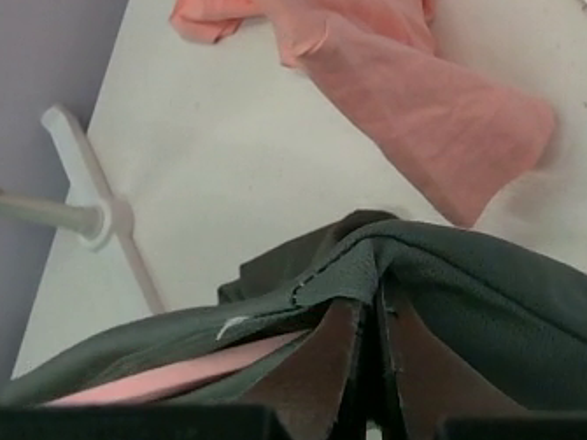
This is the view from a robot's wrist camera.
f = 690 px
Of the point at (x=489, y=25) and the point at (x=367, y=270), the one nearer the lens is the point at (x=367, y=270).
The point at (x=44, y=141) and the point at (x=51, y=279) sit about 7 in from each other.
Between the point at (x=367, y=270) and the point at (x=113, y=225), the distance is 25 in.
